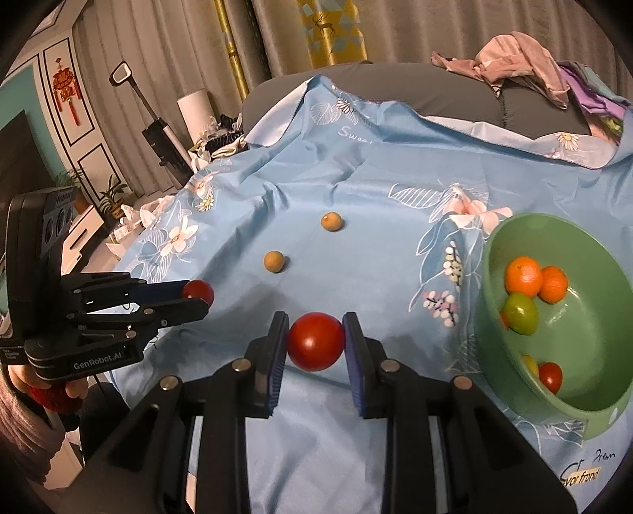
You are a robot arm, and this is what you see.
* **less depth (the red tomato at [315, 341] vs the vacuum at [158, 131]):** The red tomato.
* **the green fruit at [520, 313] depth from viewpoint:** 6.2 in.
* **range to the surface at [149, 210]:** 28.5 in.
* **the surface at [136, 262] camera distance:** 14.4 in.
